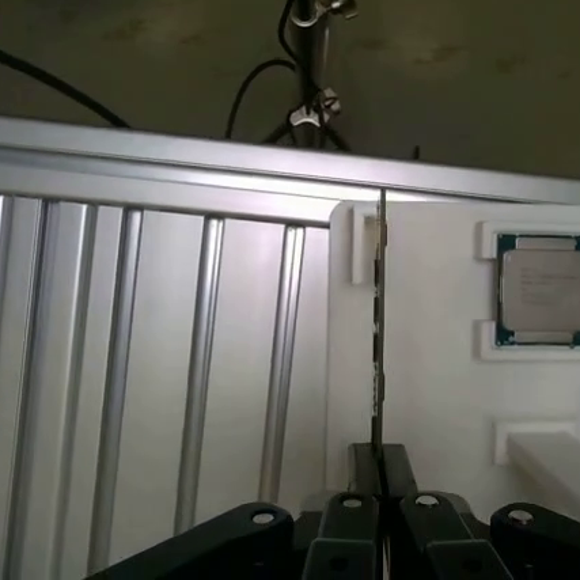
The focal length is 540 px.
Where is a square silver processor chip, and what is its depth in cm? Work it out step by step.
Position in the image: (544, 270)
Endpoints: (543, 342), (545, 236)
Span in the image = √((545 − 543)² + (342 − 236)²) = 106 px
Actual span ≈ 4.9 cm
Depth = focal length × actual span ÷ span in the image = 540 × 4.9 ÷ 106 = 25.0 cm
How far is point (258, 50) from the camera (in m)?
1.125
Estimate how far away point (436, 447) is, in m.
0.254
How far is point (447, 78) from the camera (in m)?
1.145
